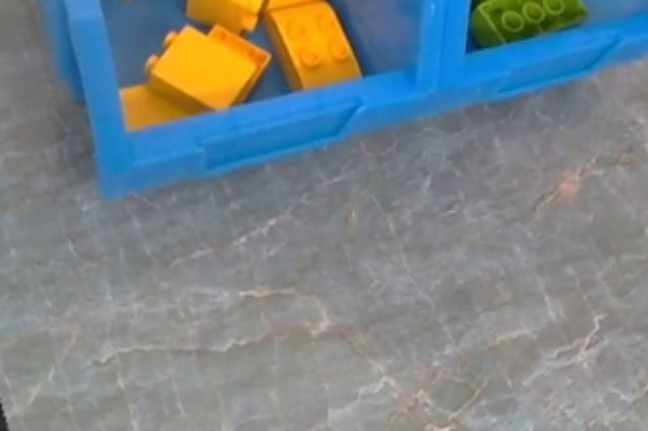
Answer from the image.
(1) Would light from a torch held at the green lego at <545, 7> have to travel left or right across the picture to reach the orange lego at <306, 33>?
A: left
B: right
Solution: A
(2) Which side of the orange lego at <306, 33>, left or right as the camera sees it, would you poke so that it slides closer to the green lego at <545, 7>?
A: right
B: left
Solution: B
